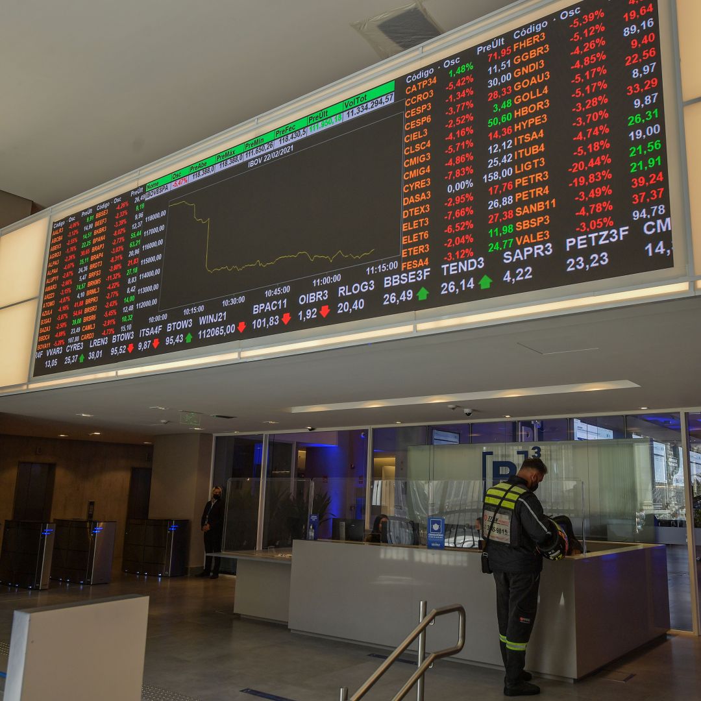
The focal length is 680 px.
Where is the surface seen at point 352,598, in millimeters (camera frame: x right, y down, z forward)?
(22, 2452, 6699)

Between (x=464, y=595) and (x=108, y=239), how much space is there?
185 inches

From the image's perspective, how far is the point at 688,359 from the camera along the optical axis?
492cm

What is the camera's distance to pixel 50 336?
6.96m

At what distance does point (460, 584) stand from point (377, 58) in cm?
458

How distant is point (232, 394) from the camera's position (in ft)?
23.9

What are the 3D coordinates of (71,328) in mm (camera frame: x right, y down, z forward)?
(-2774, -222, 6734)

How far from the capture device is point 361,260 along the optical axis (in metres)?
4.48

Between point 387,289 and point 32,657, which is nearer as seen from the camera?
point 32,657

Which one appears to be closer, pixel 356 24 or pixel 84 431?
pixel 356 24

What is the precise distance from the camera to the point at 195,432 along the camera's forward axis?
1267 centimetres

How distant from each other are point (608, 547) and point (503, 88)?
5184 mm

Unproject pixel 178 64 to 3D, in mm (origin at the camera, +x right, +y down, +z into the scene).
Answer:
(-1457, -2417, 5734)

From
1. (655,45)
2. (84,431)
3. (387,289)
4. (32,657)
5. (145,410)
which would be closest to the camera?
(32,657)

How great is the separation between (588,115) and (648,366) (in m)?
2.32

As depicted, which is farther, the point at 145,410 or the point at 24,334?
the point at 145,410

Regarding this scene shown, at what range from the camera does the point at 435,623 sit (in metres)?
6.16

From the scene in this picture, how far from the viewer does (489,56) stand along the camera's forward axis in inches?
162

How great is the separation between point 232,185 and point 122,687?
3.88 m

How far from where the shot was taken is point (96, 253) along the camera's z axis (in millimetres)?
6637

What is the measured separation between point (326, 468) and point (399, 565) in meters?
4.57

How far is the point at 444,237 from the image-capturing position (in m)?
4.08

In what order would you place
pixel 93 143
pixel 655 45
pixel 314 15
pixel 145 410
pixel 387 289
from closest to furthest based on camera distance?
pixel 655 45 → pixel 387 289 → pixel 314 15 → pixel 93 143 → pixel 145 410
